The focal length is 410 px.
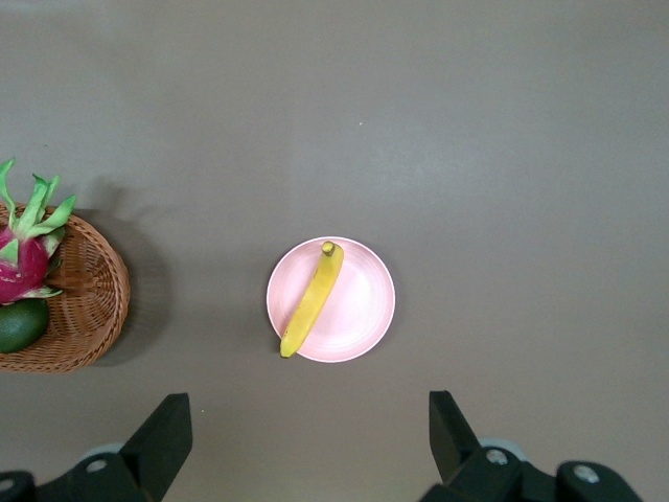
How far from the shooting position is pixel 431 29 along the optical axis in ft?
1.952

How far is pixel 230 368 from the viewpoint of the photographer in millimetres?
655

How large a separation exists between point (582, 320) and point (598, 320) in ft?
0.084

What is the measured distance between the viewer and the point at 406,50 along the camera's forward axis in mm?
598

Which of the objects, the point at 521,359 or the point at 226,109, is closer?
the point at 226,109

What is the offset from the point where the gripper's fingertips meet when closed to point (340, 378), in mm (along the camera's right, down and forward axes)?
(16, 144, 493)

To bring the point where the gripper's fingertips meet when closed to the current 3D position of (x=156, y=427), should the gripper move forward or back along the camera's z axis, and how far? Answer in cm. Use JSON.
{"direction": "back", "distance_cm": 4.1}

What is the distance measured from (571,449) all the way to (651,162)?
481 mm

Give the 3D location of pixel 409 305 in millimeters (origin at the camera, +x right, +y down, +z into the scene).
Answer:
(115, 84, 643)

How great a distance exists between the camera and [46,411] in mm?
660

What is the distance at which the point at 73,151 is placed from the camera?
0.613 metres

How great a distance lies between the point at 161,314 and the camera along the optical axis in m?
0.643

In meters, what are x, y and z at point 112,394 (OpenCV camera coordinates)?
(-0.369, 0.233, 0.659)

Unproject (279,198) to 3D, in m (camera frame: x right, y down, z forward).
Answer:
(-0.088, -0.084, 0.623)

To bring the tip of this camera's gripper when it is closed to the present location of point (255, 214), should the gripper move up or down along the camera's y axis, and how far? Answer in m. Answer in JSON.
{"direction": "up", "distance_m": 0.118}

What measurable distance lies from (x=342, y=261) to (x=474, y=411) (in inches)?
13.26

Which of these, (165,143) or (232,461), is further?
(232,461)

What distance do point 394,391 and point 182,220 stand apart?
435 millimetres

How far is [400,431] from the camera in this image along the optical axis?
66.7 centimetres

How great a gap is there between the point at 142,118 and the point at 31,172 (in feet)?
0.628

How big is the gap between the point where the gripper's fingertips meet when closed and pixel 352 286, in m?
0.466

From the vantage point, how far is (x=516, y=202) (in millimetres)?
624

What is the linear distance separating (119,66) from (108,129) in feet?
0.309

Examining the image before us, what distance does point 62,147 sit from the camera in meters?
0.612

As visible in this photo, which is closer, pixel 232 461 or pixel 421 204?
pixel 421 204
